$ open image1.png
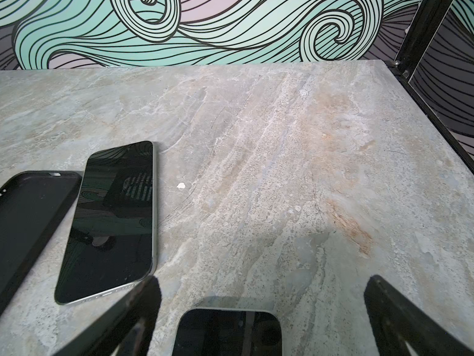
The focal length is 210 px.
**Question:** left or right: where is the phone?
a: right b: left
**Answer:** b

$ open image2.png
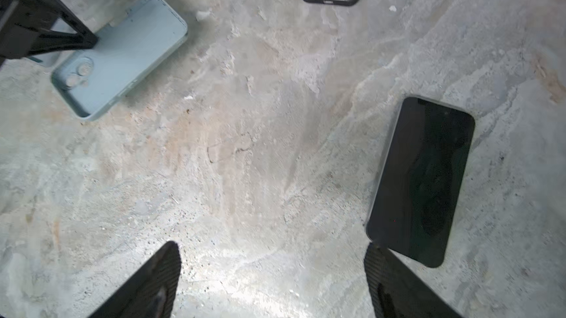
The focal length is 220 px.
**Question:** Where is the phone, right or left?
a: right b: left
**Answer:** a

